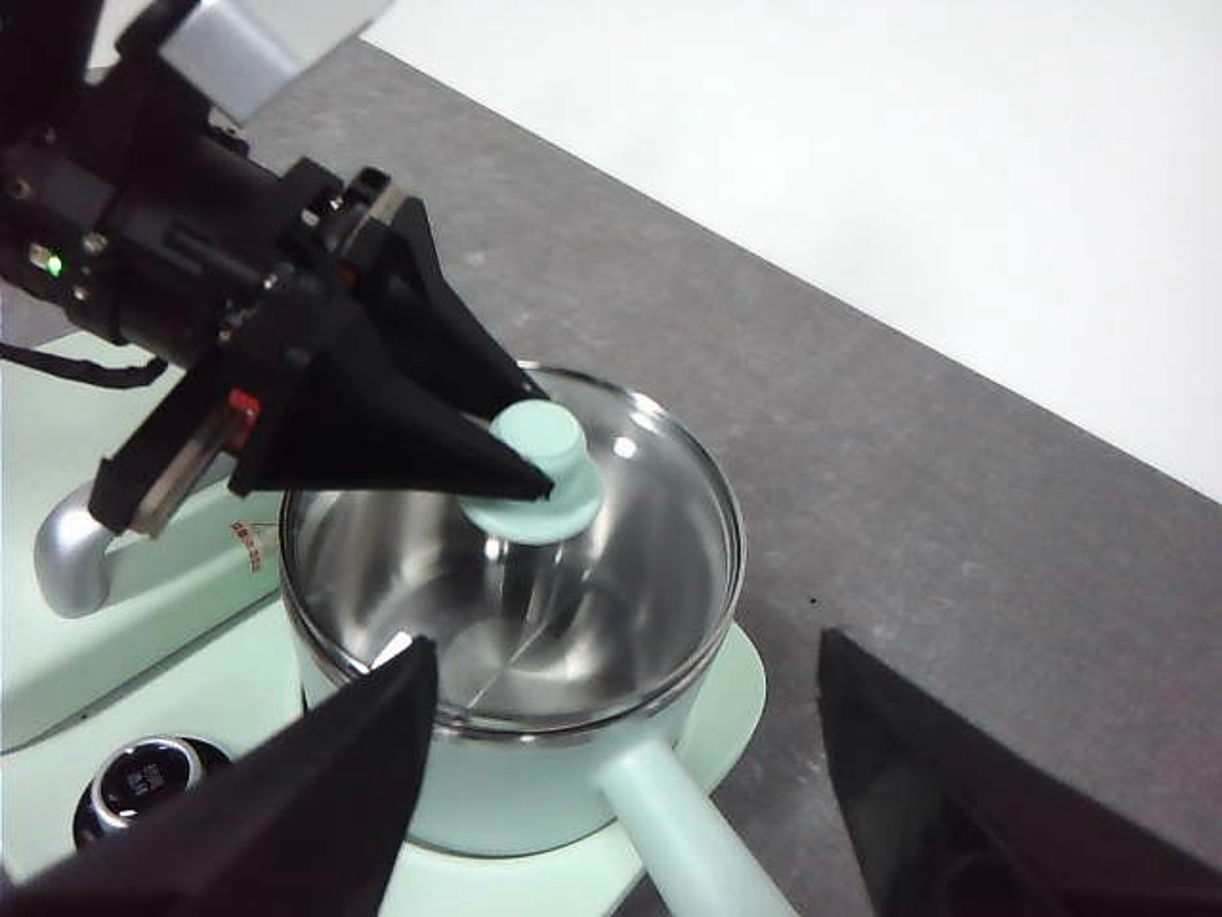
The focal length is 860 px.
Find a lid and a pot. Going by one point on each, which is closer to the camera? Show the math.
Lid: at (375, 553), depth ~ 32.9 cm
Pot: at (554, 730), depth ~ 24.9 cm
Compare the depths: 24.9 < 32.9
Closer: pot
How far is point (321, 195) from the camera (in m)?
0.244
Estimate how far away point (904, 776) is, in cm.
9.0
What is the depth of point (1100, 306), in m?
0.603
